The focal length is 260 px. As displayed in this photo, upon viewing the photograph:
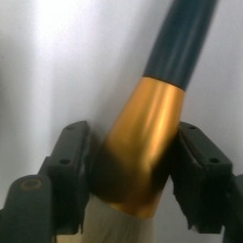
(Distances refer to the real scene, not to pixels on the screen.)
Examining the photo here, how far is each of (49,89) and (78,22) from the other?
2.9 cm

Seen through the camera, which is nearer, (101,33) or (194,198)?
(194,198)

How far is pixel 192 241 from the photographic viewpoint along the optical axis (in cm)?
11.7

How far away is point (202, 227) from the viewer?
0.238ft

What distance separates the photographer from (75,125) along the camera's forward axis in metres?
0.102

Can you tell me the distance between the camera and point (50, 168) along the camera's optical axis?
0.066 meters

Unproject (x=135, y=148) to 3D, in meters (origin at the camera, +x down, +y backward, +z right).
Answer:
(0.008, -0.078, 0.004)

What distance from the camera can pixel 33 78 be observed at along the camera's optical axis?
0.102 metres

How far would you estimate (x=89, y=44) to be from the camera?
0.336 ft

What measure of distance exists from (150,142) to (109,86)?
3.7 cm

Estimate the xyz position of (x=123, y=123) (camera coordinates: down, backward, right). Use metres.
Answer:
(0.001, -0.081, 0.001)

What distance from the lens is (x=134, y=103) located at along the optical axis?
0.265 feet

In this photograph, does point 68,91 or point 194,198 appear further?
point 68,91

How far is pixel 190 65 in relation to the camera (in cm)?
8.1

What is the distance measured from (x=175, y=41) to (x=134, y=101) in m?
0.023

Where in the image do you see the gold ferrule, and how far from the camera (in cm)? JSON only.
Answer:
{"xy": [143, 153], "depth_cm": 7.8}

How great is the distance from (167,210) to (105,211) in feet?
0.148
